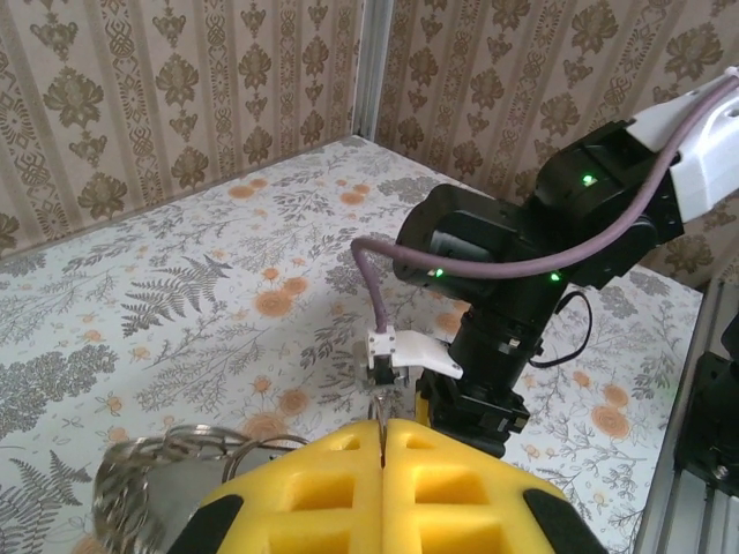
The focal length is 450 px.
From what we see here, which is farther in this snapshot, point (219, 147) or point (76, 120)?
point (219, 147)

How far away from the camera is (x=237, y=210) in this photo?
68.9 centimetres

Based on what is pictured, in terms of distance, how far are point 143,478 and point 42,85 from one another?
1.534 ft

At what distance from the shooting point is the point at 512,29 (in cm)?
74.8

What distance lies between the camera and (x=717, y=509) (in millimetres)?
419

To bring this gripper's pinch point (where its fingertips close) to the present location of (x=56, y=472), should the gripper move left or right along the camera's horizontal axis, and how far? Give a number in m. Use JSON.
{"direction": "left", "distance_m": 0.262}

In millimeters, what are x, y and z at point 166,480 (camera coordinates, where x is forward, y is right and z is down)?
(340, -158, 155)

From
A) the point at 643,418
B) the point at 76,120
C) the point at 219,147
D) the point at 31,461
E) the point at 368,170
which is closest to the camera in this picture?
the point at 31,461

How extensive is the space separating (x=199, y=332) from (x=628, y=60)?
712 mm

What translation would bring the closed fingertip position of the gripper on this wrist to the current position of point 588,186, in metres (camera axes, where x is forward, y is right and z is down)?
(0.179, 0.129, -0.090)

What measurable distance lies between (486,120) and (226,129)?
471 millimetres

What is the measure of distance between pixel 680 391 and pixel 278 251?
0.533 meters

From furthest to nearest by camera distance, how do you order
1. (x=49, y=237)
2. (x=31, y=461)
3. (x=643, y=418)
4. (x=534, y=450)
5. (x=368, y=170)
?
(x=368, y=170) → (x=49, y=237) → (x=643, y=418) → (x=534, y=450) → (x=31, y=461)

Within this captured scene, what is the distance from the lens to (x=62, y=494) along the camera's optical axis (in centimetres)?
35.4

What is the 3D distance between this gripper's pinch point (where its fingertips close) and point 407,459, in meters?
0.021

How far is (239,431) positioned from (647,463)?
1.316 feet

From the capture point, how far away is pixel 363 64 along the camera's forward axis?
36.58 inches

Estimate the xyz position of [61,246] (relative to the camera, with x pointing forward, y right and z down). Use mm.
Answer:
(575, -403, -40)

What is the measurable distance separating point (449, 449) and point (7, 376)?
50.7 cm

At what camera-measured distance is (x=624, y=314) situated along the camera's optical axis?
0.621 metres

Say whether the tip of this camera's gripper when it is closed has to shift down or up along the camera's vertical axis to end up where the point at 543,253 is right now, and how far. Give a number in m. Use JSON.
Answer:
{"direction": "up", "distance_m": 0.050}

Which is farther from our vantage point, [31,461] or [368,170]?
[368,170]

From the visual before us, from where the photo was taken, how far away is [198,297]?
1.768 feet

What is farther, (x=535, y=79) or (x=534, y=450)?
(x=535, y=79)

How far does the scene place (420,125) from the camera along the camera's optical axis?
3.089 ft

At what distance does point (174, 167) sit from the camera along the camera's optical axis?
706mm

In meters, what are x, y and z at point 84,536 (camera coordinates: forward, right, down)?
(0.334, -0.217, 0.194)
